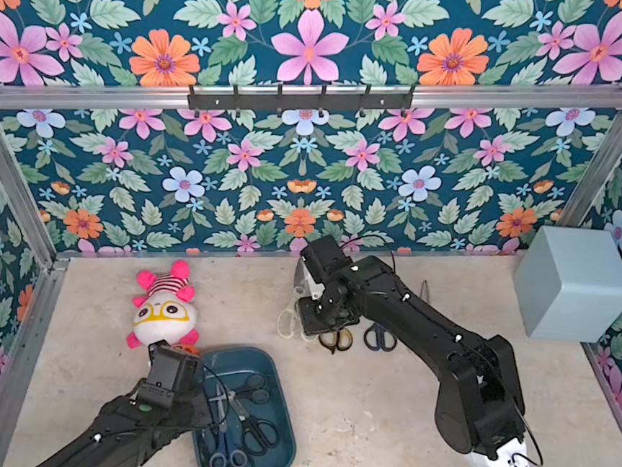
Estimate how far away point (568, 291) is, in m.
0.963
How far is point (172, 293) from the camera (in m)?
1.085
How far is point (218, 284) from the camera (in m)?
1.182
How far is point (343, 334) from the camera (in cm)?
108.3
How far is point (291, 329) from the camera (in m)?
1.005
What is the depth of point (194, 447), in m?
0.858
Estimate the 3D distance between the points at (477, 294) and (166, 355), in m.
0.755
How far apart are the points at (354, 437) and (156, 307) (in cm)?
44.9
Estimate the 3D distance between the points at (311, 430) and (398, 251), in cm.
52.6
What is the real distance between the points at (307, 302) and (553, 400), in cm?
50.7
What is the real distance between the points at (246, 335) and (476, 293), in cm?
51.9
